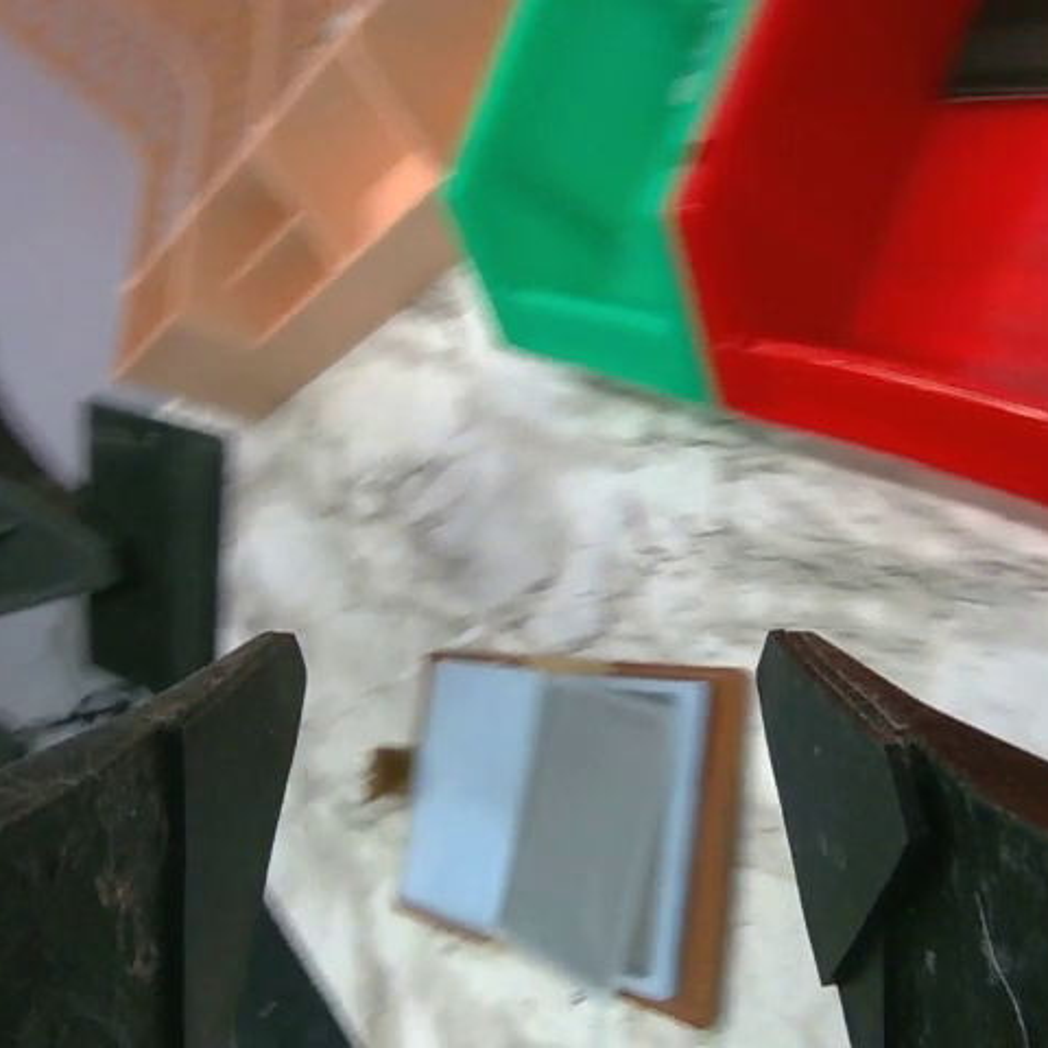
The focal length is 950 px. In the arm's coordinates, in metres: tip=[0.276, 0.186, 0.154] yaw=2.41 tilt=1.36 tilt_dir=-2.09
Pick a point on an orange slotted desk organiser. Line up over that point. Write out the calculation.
Orange slotted desk organiser: pixel (328, 86)
Where the gripper would land: (934, 750)
Error right in the image ≈ -0.203 m
Error up in the image ≈ 0.322 m
Image right, in the arm's axes = (cos(yaw), sin(yaw)) = (cos(2.41), sin(2.41)) = (-0.744, 0.668)
Image up, in the arm's axes = (-sin(yaw), cos(yaw)) = (-0.668, -0.744)
Move = error right × image right + error up × image up = -0.203 × (-0.744, 0.668) + 0.322 × (-0.668, -0.744) = (-0.064, -0.375) m
Goal = tip + move = (0.276, 0.186) + (-0.064, -0.375) = (0.212, -0.189) m
Distance to move = √((-0.064)² + (-0.375)²) = 0.380 m
Lined up before the move (within 0.02 m)? 0.380 ≥ 0.02, so no
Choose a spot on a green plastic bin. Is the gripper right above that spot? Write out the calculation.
Green plastic bin: pixel (605, 77)
Where the gripper would land: (934, 750)
Error right in the image ≈ -0.065 m
Error up in the image ≈ 0.252 m
Image right, in the arm's axes = (cos(yaw), sin(yaw)) = (cos(2.41), sin(2.41)) = (-0.744, 0.668)
Image up, in the arm's axes = (-sin(yaw), cos(yaw)) = (-0.668, -0.744)
Move = error right × image right + error up × image up = -0.065 × (-0.744, 0.668) + 0.252 × (-0.668, -0.744) = (-0.120, -0.231) m
Goal = tip + move = (0.276, 0.186) + (-0.120, -0.231) = (0.156, -0.045) m
Distance to move = √((-0.120)² + (-0.231)²) = 0.260 m
Lined up (within 0.02 m)? 0.260 ≥ 0.02, so no
